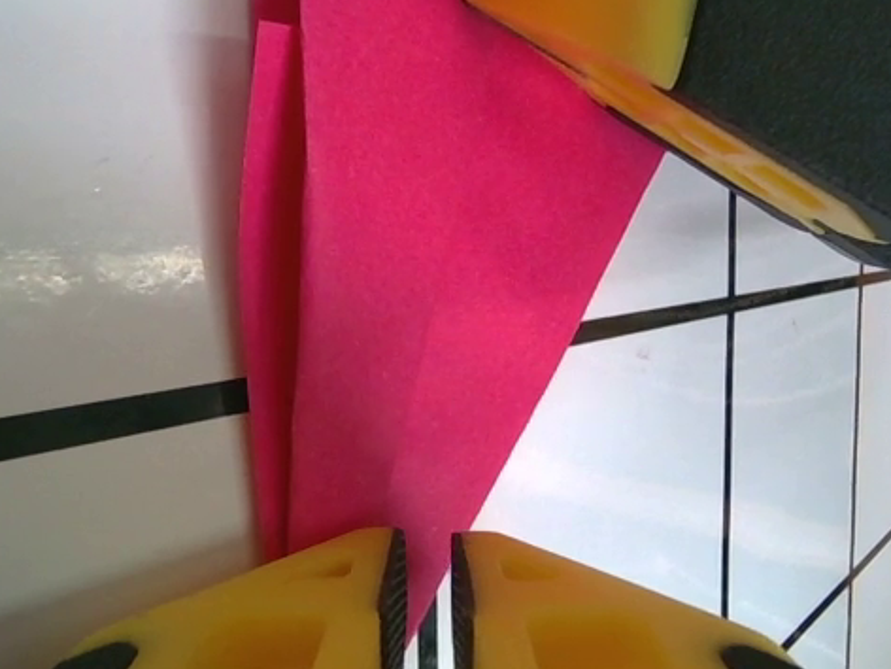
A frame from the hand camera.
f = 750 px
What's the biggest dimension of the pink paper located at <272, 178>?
approximately 58 mm
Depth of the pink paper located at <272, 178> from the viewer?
approximately 83 mm
